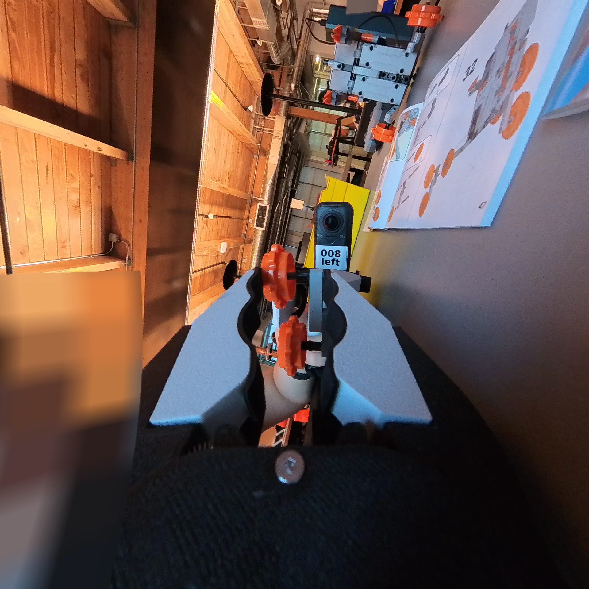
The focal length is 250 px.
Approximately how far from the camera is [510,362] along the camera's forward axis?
0.235ft

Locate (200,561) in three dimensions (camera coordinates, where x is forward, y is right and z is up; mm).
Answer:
(39, -15, -42)

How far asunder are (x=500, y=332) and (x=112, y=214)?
153.55 inches

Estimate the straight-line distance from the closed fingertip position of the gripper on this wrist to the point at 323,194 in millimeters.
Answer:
433

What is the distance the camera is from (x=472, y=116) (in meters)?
0.133

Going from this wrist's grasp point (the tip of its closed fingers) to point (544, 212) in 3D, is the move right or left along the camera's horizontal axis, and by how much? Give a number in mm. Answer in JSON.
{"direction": "right", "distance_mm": 76}

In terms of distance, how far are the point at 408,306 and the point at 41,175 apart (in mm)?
3356

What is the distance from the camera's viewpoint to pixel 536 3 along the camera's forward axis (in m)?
0.101

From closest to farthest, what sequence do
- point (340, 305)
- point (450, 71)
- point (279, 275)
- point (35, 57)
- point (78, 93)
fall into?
point (340, 305)
point (279, 275)
point (450, 71)
point (35, 57)
point (78, 93)

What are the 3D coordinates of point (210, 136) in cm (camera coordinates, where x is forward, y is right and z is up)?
(472.5, -160.4, 302.3)

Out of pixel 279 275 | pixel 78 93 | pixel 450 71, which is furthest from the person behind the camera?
pixel 78 93

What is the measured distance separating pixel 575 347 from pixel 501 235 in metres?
0.049

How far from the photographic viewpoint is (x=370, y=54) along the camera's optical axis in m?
0.332

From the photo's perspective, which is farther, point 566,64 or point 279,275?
point 279,275

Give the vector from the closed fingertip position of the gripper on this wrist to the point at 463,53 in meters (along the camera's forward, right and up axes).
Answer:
(0.013, 0.115, 0.149)

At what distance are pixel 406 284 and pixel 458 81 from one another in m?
0.139

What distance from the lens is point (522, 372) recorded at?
67mm

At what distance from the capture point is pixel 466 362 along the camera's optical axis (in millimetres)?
90

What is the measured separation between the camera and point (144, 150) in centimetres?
280.5

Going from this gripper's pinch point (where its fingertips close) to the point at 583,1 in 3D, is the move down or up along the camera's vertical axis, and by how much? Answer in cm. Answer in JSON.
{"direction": "up", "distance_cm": 7.9}

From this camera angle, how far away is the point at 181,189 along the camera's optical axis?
2.870 m

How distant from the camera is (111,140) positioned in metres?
2.808

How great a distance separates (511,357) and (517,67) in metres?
0.120

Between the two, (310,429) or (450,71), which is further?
(310,429)

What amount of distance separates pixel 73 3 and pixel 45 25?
39.0 cm

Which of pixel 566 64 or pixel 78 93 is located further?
pixel 78 93

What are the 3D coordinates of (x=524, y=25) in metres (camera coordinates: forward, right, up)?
(0.106, 0.098, 0.115)
